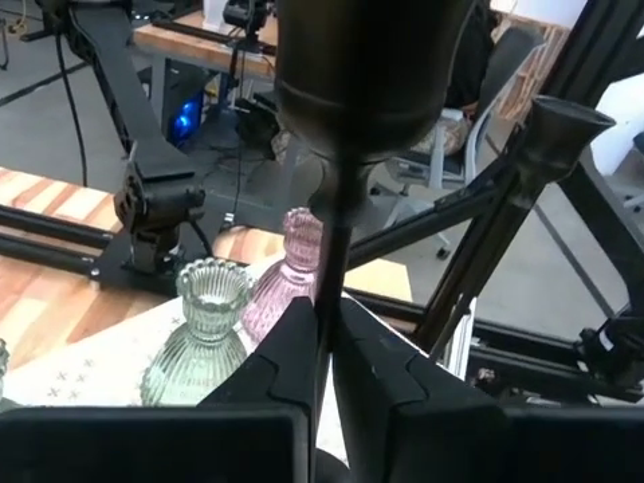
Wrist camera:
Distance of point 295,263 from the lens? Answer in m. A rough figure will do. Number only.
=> 0.30
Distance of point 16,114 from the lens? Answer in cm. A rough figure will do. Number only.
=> 261
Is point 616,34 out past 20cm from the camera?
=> Yes
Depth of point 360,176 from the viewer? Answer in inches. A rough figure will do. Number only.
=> 3
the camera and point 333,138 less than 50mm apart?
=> No
